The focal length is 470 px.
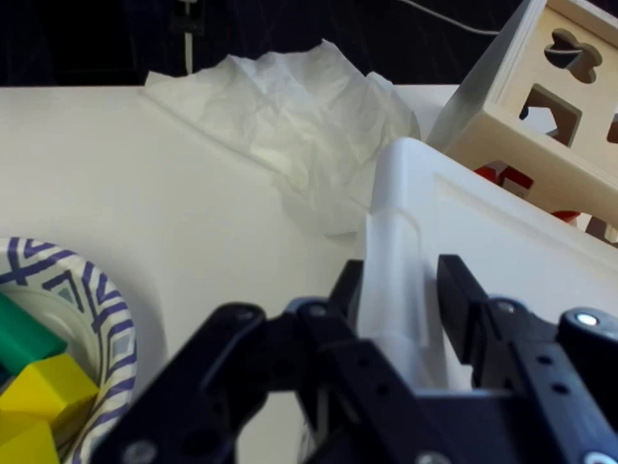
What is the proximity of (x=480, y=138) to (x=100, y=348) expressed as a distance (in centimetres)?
25.3

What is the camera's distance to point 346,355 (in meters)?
0.099

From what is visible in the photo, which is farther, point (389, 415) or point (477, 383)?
point (477, 383)

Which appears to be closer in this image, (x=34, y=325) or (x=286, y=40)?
(x=34, y=325)

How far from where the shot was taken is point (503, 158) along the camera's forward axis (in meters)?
0.275

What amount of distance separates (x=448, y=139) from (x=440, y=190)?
0.103m

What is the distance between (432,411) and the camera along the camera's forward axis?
9.1cm

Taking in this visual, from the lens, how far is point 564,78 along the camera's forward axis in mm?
297

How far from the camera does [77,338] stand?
288 mm

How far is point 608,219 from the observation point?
0.273 meters

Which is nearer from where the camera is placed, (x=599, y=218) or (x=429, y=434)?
(x=429, y=434)

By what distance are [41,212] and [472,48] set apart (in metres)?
1.688

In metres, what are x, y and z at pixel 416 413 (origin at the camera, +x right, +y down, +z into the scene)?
(0.018, 0.031, 0.080)

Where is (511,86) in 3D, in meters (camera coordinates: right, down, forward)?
(0.118, -0.085, 0.276)

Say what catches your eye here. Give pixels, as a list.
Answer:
- clear plastic strip (389, 258)

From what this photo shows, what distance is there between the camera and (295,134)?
14.66 inches

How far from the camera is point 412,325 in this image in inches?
5.75

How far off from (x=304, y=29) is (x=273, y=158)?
1.303 metres
